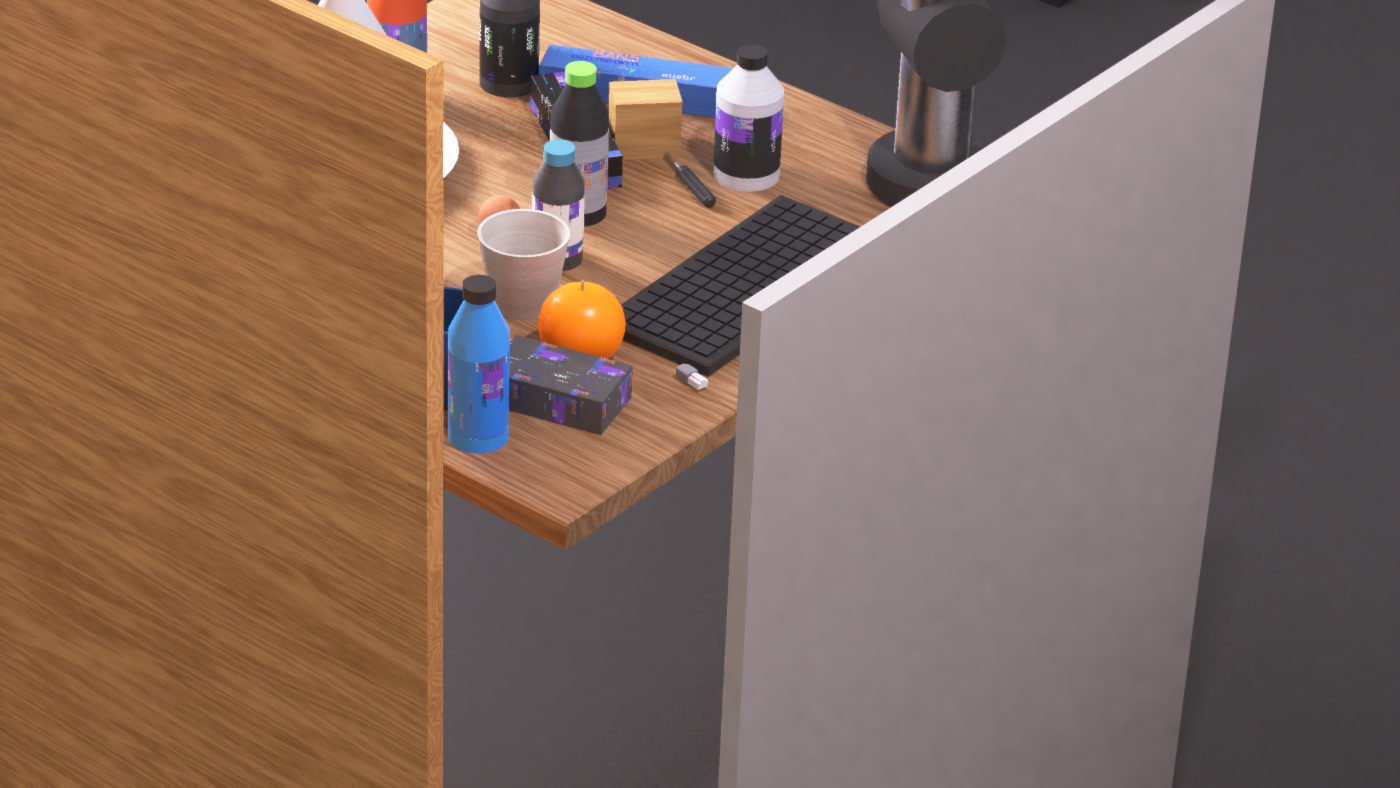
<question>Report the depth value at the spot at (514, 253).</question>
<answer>Estimated at 3.79 metres.</answer>
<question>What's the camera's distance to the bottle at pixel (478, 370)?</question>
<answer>Estimated at 3.52 metres.</answer>
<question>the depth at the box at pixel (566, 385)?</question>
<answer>I'd estimate 3.60 metres.</answer>
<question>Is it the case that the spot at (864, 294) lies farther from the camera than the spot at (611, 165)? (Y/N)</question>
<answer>N</answer>
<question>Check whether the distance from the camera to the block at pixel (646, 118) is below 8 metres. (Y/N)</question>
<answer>Y</answer>
